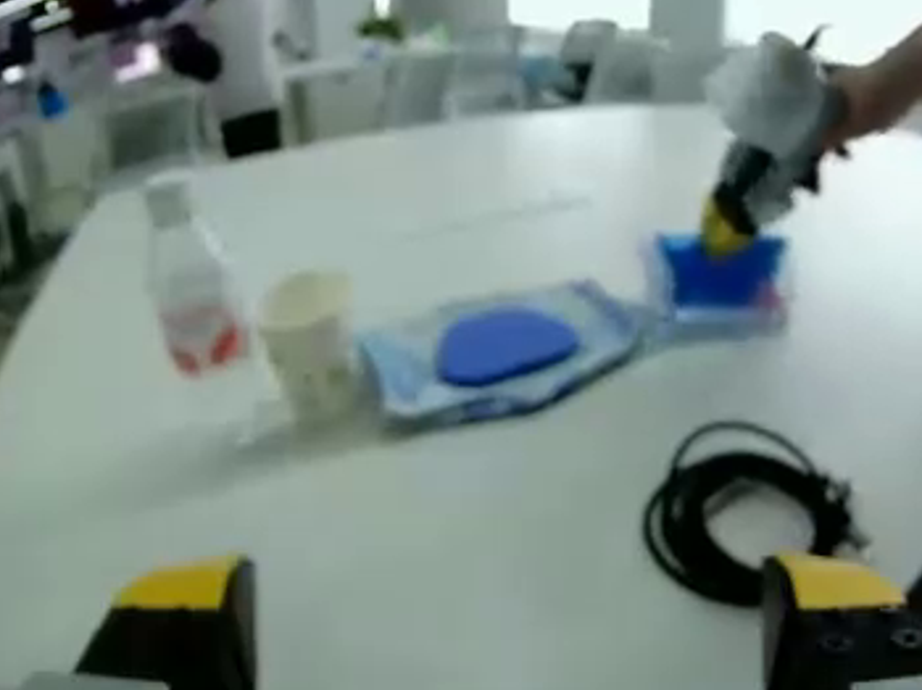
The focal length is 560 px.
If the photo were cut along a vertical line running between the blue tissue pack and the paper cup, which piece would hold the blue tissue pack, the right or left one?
right

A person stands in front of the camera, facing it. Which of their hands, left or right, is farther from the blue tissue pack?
right

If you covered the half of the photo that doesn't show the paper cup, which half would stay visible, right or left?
left

